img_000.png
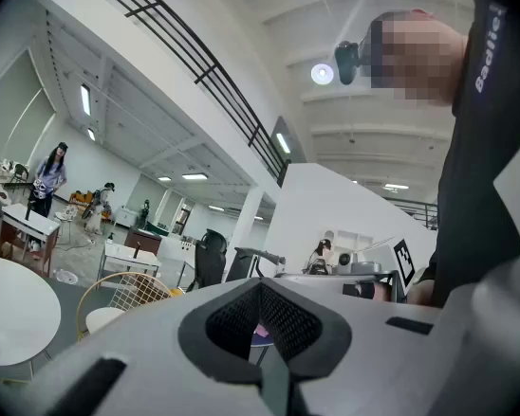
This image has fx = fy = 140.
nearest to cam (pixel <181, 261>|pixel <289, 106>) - Pixel <289, 106>
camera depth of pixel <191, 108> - 156 cm
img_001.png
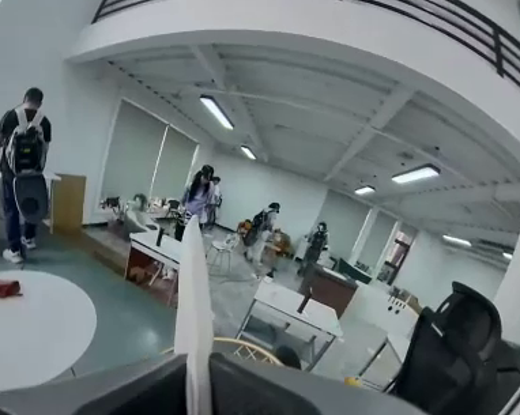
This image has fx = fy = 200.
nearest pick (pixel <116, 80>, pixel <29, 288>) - Pixel <29, 288>
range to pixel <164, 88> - 335 cm
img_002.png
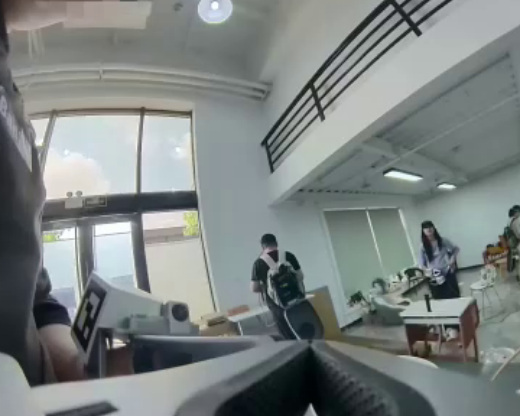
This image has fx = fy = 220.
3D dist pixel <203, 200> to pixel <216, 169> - 58 cm
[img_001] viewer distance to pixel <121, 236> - 317 cm
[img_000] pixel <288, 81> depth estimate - 337 cm
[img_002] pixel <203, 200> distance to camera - 348 cm
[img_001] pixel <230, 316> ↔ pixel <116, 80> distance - 407 cm
